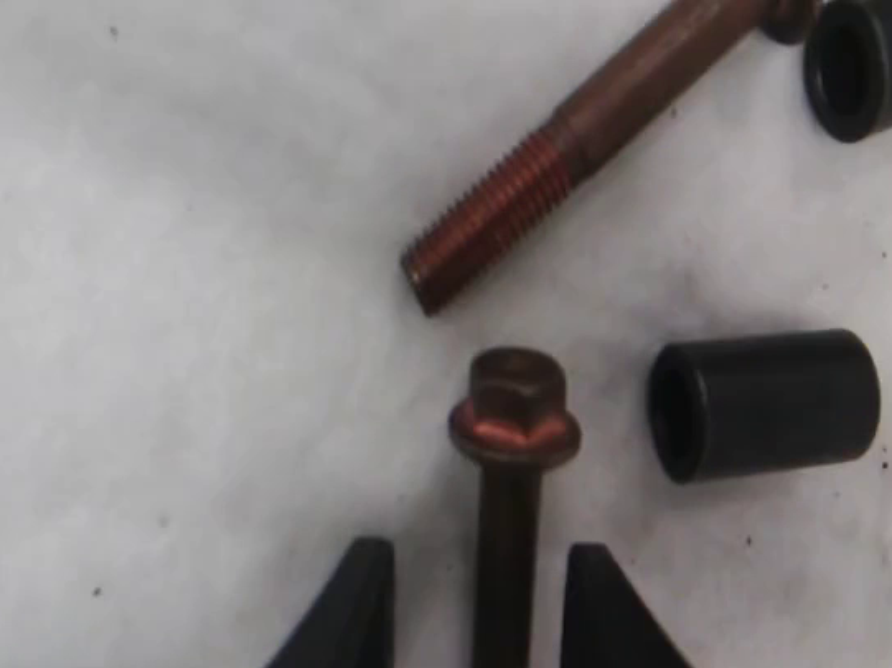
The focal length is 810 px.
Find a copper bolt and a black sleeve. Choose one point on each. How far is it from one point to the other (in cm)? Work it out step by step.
Copper bolt: pixel (505, 546), depth ≈ 10.9 cm
Black sleeve: pixel (765, 404), depth ≈ 11.0 cm
Difference across the image ≈ 4.0 cm
Depth difference = 11.0 - 10.9 = 0.1 cm
Total distance = √(difference across the image² + depth difference²) = √(4.0² + 0.1²) = 4.0 cm
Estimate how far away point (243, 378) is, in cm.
10.9
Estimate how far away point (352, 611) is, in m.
0.095
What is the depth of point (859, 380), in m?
0.113
